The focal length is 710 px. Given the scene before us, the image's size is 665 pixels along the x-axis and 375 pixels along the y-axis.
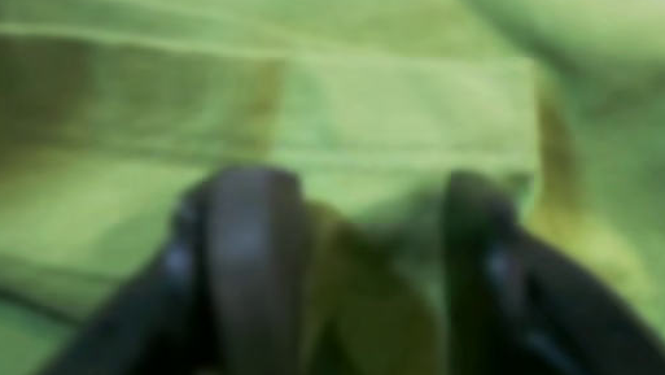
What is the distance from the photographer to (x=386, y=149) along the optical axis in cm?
12.2

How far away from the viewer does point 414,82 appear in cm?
12.3

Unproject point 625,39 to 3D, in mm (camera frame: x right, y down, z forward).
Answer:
(50, -25, 122)

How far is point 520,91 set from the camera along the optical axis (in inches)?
4.85

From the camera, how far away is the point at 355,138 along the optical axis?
123mm

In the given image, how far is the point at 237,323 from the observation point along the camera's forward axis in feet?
0.280

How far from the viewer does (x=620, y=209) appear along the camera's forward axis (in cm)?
12.6

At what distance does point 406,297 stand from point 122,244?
0.048m

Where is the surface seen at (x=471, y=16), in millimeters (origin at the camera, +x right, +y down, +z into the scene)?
(25, -30, 129)

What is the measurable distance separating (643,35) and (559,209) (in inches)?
1.27

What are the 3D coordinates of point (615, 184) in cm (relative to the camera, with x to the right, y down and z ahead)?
(5.1, 0.0, 12.6)

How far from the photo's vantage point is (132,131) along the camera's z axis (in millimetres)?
124

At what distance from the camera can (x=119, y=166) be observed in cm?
12.5

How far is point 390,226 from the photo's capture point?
118mm

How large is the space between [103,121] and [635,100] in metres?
0.091

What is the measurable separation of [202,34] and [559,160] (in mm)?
65

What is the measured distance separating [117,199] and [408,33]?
0.058m

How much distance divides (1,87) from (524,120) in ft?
0.282
